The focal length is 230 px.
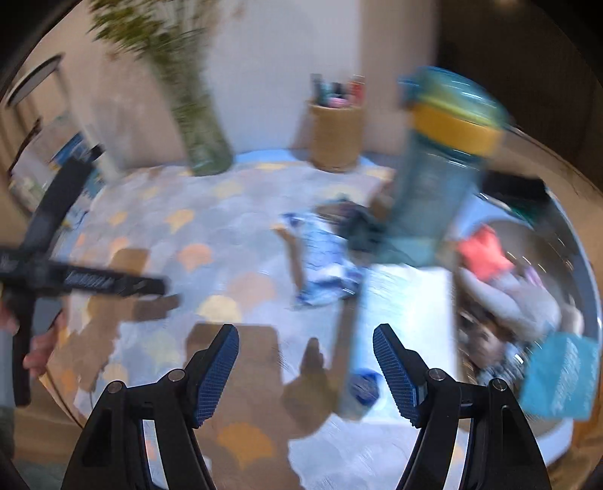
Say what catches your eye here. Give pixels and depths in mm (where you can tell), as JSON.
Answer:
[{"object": "teal bottle", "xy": [440, 166]}, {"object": "red cloth", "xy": [484, 254], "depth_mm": 175}, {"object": "round basin", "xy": [580, 271]}, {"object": "pen holder", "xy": [335, 135], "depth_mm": 340}, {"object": "vase", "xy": [204, 139], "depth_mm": 379}]

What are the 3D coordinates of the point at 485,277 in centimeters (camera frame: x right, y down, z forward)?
(17.9, 1.6, 17.8)

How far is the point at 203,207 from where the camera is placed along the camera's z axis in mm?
369

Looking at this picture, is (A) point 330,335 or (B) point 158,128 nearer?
(A) point 330,335

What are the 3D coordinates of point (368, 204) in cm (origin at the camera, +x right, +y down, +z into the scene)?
(9.9, -8.8, 34.0)

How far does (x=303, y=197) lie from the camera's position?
0.357 metres

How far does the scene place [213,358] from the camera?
0.083 metres

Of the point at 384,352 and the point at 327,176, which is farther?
the point at 327,176

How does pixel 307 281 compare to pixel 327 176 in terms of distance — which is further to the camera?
pixel 327 176

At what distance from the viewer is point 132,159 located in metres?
0.458

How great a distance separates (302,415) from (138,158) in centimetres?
67.8

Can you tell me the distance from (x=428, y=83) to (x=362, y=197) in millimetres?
261

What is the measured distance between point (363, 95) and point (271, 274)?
14.57 inches

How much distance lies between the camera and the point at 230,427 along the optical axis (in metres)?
0.187

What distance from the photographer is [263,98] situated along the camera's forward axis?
1.181 feet

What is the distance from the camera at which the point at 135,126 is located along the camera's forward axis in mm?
368

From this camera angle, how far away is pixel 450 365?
153 millimetres
